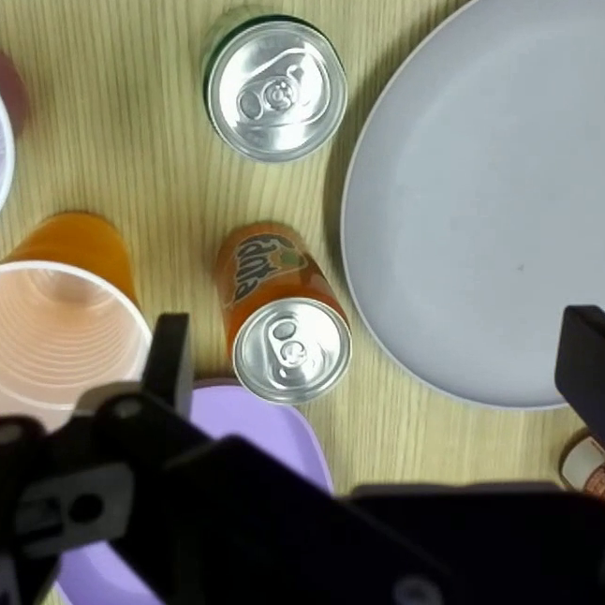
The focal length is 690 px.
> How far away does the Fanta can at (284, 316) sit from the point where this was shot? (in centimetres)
29.1 cm
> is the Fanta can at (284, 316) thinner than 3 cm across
no
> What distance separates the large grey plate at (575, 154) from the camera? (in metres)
0.390 m
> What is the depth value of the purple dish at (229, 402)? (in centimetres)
42.4 cm
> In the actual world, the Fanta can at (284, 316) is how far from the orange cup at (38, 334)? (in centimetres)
13.7 cm
